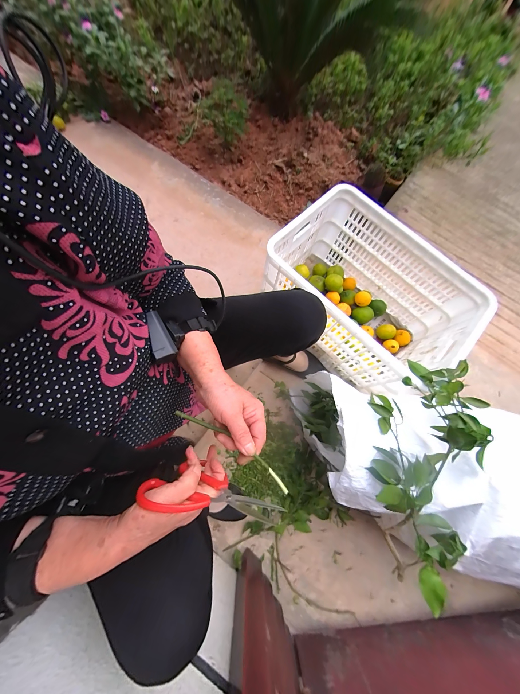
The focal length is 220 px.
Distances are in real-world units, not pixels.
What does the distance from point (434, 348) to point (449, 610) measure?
0.707 metres

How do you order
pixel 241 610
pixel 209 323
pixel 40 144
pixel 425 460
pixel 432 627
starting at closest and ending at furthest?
pixel 40 144, pixel 209 323, pixel 425 460, pixel 241 610, pixel 432 627

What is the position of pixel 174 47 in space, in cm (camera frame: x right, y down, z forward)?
(-53.1, -186.7, 140.5)

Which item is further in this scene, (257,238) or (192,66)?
(192,66)

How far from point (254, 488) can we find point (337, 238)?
34.35 inches

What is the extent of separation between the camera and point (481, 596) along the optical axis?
0.624 metres

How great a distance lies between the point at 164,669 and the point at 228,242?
117.9 centimetres

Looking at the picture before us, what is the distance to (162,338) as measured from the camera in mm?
297

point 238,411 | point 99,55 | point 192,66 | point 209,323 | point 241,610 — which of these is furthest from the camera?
point 192,66

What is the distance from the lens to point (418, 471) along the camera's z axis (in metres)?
0.384

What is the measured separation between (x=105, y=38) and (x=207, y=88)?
1.778ft

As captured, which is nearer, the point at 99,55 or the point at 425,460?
the point at 425,460

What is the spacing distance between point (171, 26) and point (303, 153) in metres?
1.298

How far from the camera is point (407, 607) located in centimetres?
61.4

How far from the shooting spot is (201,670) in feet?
1.196

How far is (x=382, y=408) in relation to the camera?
45.9cm

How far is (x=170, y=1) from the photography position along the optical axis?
140.5cm

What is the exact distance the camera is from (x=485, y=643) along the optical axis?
51.1cm

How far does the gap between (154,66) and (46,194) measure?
5.696ft

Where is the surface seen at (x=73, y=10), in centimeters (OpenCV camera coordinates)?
(-79.9, -143.9, 96.1)

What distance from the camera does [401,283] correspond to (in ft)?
2.440

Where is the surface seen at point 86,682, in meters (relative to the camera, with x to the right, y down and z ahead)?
(-0.215, 0.416, 0.279)

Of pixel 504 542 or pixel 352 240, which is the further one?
pixel 352 240
